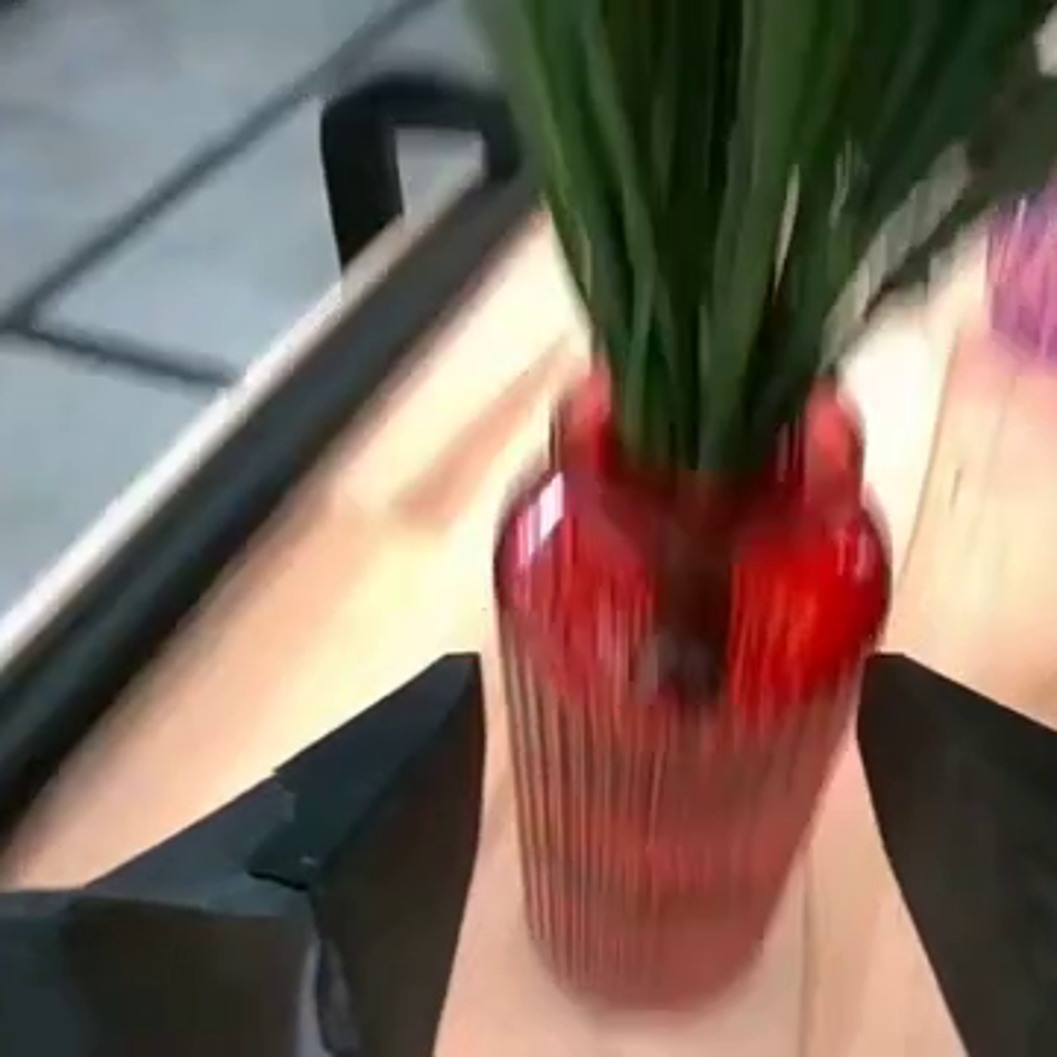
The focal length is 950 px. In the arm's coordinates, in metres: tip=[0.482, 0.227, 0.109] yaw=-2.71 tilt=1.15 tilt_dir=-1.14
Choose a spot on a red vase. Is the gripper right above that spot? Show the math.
Red vase: at (685, 691)
Going straight down, the gripper lands at: (672, 703)
Offset right in the image ≈ 0.002 m
Offset up in the image ≈ -0.001 m
Image right, in the arm's axes = (cos(yaw), sin(yaw)) = (cos(-2.71), sin(-2.71)) = (-0.908, -0.418)
Image up, in the arm's axes = (-sin(yaw), cos(yaw)) = (0.418, -0.908)
Move = offset right × image right + offset up × image up = 0.002 × (-0.908, -0.418) + (-0.001) × (0.418, -0.908) = (-0.002, 0.000) m
Goal = tip + move = (0.482, 0.227) + (-0.002, 0.000) = (0.480, 0.227) m
Distance to move = √((-0.002)² + 0.000²) = 0.002 m
Lined up (within 0.02 m)? 0.002 < 0.02, so yes
